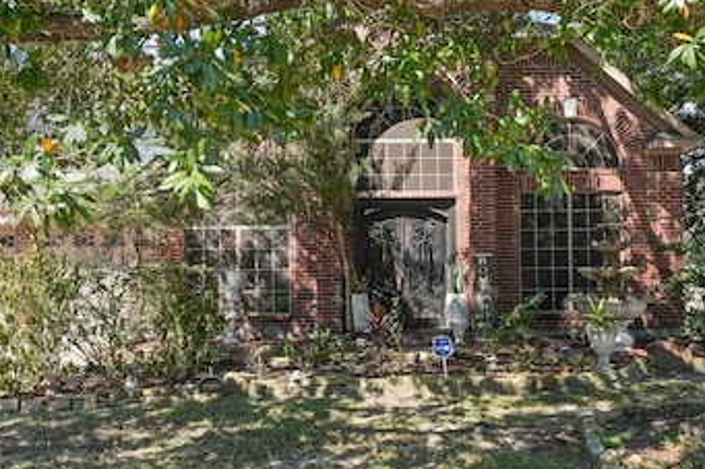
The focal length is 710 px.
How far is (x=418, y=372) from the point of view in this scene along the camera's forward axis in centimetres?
938

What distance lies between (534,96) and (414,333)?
4.83 meters

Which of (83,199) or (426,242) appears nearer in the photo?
(83,199)

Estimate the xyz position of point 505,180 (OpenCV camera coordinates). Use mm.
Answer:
(2810, -956, 13059)

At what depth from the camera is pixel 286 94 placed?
402cm

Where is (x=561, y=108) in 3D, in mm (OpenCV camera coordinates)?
(3777, -2241, 12966)

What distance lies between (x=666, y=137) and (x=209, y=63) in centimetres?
1165

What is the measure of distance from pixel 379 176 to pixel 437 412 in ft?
20.2

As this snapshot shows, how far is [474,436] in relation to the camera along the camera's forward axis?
20.9 feet

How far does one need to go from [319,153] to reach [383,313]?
2.91 m

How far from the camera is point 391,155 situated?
13046 millimetres

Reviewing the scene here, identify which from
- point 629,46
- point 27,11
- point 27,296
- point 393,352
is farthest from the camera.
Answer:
point 393,352

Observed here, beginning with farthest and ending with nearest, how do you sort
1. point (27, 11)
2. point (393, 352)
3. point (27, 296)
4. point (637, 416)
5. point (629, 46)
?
1. point (393, 352)
2. point (27, 296)
3. point (637, 416)
4. point (629, 46)
5. point (27, 11)

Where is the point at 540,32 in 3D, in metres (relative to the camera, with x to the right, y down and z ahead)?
(1.77, -1.87, 6.81)

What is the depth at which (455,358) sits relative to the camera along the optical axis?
995cm

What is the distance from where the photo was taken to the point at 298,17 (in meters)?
5.90

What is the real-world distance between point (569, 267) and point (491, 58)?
23.9 feet

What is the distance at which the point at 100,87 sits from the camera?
5829 millimetres

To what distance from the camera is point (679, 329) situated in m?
12.2

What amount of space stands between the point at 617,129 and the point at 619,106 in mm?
406

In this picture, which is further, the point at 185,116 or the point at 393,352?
the point at 393,352

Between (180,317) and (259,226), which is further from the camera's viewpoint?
(259,226)

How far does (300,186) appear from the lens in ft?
33.7
